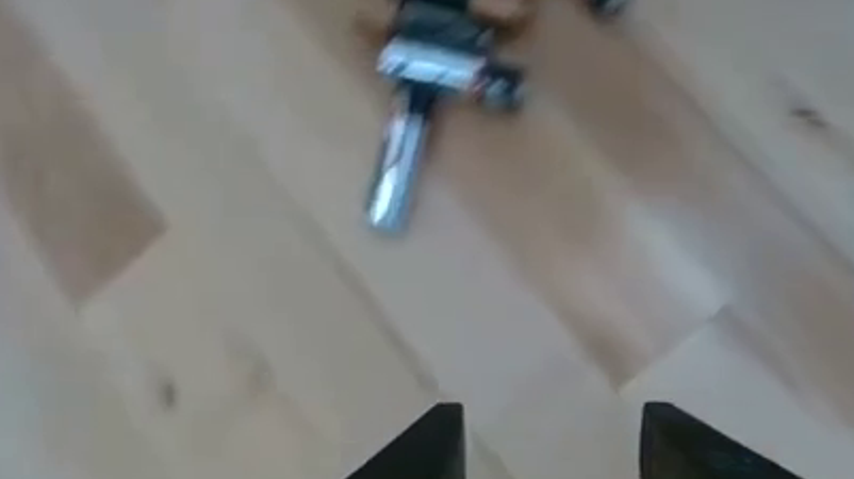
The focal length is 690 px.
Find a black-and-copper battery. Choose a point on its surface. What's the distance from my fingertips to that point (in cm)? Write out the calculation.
Where the fingertips would meet: pixel (549, 439), depth ≈ 10.9 cm
Black-and-copper battery: pixel (414, 98), depth ≈ 23.1 cm
Forward = object depth - fingertip depth = 23.1 - 10.9 = 12.2 cm
Right of the fingertips ≈ -3.4 cm
Down from the fingertips ≈ -9.3 cm
Total distance = √(forward² + right² + down²) = √(12.2² + (-3.4)² + (-9.3)²) = 15.7 cm
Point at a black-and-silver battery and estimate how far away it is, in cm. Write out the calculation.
Location: (465, 75)
Edge pixels: (383, 50), (524, 93)
Apparent size = √((524 - 383)² + (93 - 50)²) = 147 px
Real size ≈ 5.0 cm
Distance from the camera = focal length × real size / apparent size = 690 × 5.0 / 147 = 23.5 cm
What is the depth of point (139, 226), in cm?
25.4
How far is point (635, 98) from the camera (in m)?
0.228
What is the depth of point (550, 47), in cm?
23.7
